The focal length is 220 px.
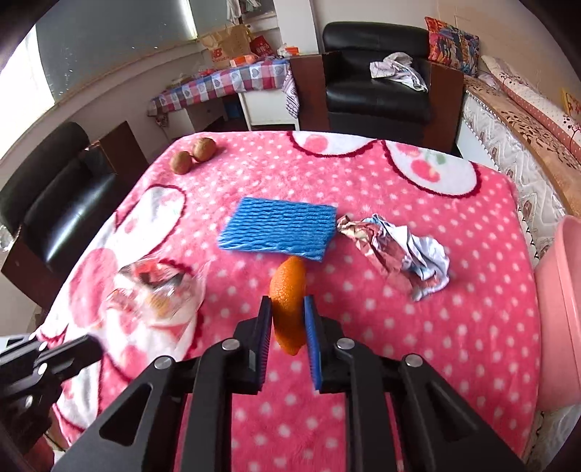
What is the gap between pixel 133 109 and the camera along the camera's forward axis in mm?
1205

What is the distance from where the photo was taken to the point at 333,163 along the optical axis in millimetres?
229

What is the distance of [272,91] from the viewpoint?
3.587ft

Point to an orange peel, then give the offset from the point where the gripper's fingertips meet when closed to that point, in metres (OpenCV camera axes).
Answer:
(288, 290), offset (-0.001, -0.012, -0.007)

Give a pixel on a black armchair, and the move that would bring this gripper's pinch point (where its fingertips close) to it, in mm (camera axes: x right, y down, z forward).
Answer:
(378,83), offset (467, -893, 742)

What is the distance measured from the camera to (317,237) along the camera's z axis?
0.538 feet

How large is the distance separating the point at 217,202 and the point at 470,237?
244 mm

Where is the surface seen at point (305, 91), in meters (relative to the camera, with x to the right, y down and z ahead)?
(0.090, -0.834, 0.992)

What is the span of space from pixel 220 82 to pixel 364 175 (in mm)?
1408

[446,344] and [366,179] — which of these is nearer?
[446,344]

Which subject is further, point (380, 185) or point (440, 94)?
point (440, 94)

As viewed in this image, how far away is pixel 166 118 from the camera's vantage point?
1.449 m

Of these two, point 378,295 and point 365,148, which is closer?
point 378,295

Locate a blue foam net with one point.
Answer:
(279, 228)

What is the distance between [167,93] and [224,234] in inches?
71.40

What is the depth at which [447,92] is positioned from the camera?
2.181ft

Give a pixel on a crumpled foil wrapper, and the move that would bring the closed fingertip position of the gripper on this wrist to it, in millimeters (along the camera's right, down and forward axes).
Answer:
(395, 250), offset (70, -34, 8)

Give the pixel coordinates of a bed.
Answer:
[526, 126]

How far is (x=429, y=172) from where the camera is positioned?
0.637ft

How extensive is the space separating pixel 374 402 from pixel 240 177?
242 millimetres

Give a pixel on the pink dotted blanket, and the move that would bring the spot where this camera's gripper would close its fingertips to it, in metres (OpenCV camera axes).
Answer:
(418, 327), offset (0.081, 0.014, -0.011)

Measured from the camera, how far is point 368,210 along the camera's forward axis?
18.2cm

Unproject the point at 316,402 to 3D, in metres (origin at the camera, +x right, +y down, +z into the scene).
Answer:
(0.016, 0.088, 0.103)
